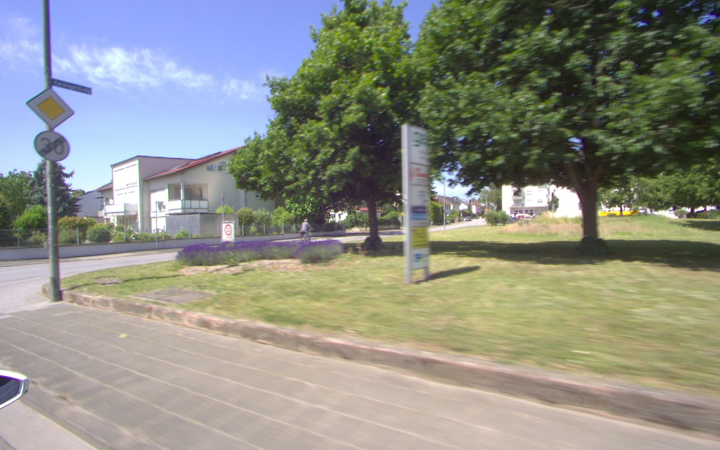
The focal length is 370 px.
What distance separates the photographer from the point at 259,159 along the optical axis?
15.5 metres

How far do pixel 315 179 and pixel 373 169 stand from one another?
204 cm

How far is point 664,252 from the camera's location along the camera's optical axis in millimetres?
12040

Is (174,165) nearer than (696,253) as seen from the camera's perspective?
No

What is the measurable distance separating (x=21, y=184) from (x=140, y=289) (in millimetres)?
86568

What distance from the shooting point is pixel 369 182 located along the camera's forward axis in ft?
52.9

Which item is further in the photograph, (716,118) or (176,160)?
(176,160)

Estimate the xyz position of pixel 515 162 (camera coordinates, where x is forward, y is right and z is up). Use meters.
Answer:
(8.83, 3.67, 1.42)

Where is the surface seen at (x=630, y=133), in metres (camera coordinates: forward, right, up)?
(9.05, 6.51, 2.12)

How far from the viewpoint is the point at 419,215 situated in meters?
7.39

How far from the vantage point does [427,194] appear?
7652 millimetres

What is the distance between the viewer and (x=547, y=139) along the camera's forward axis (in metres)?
9.41

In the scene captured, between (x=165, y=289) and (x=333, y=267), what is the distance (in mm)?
4082

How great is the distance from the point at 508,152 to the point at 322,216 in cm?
3307

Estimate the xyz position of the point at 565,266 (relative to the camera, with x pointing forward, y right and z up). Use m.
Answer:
(9.28, 5.11, -1.00)

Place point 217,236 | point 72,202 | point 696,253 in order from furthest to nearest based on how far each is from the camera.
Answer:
1. point 72,202
2. point 217,236
3. point 696,253

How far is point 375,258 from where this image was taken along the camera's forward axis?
39.3ft

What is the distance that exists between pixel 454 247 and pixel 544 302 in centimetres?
1103

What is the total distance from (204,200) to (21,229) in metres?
18.4

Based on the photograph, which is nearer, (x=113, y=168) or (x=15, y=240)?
(x=15, y=240)

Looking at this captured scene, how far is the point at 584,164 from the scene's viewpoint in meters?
13.1

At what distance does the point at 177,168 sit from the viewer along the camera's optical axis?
41088 millimetres

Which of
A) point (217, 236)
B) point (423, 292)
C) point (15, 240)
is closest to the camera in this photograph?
point (423, 292)
